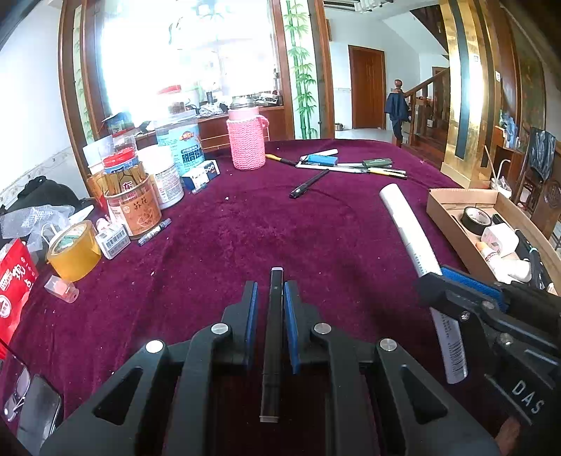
As far as I can tell, the surface at (203, 141) is 1.085 metres from the camera.
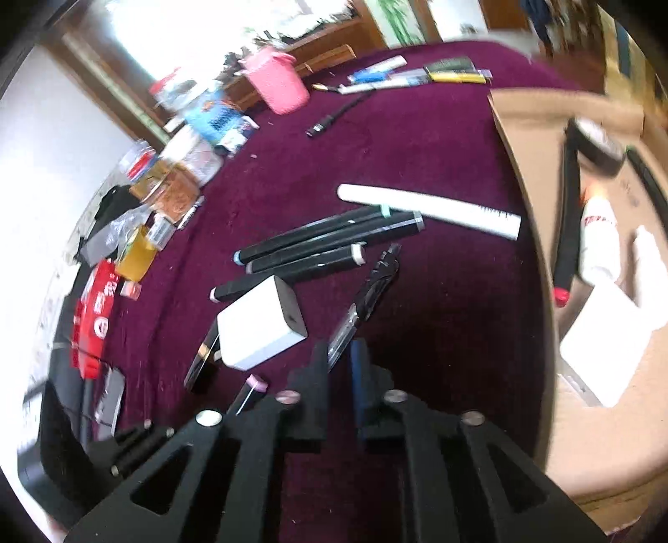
As far as I can tell, the surface at (223, 353) is 0.161 metres from the camera.
